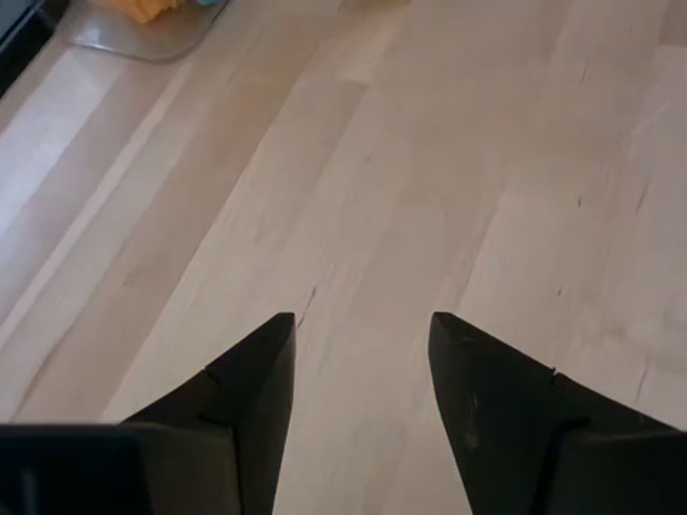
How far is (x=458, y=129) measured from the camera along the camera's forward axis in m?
0.25

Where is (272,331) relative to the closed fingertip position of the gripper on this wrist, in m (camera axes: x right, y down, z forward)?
(-0.019, -0.005, -0.014)

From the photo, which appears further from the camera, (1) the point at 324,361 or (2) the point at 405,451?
(1) the point at 324,361

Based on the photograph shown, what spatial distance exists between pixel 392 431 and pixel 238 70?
0.25 metres

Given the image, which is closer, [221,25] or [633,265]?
[633,265]

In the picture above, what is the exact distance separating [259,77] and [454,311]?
0.20 metres

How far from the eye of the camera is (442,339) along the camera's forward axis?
98 millimetres

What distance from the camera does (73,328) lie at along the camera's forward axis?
249mm

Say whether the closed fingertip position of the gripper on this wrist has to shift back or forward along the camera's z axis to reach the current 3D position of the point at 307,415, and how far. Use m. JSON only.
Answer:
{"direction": "forward", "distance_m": 0.094}

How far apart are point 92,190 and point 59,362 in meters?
0.11

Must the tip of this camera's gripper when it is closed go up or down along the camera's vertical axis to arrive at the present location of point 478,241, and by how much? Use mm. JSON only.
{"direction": "up", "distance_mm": 28}

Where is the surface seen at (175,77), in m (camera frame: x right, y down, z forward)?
(-0.119, -0.127, 0.321)

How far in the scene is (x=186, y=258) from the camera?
253mm

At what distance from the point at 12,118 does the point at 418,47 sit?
0.31m

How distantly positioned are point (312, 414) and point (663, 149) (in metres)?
0.20

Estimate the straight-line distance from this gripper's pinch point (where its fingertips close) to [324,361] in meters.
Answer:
0.11

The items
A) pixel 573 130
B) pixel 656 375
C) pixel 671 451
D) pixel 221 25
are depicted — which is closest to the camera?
pixel 671 451

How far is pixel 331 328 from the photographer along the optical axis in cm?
21.9

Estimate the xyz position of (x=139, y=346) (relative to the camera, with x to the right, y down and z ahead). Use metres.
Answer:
(-0.107, 0.047, 0.236)

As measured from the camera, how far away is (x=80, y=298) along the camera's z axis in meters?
0.26

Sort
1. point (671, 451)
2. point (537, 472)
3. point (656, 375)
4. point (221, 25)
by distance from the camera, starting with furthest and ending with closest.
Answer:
point (221, 25)
point (656, 375)
point (537, 472)
point (671, 451)

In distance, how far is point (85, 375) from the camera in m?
0.23

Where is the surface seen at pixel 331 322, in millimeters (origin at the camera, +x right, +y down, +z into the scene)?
(-6, 31, 220)

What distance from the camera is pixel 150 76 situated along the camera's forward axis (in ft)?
1.07

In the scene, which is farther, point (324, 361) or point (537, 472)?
point (324, 361)

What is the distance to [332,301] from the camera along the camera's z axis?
224 mm

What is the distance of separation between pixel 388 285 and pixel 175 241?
0.411ft
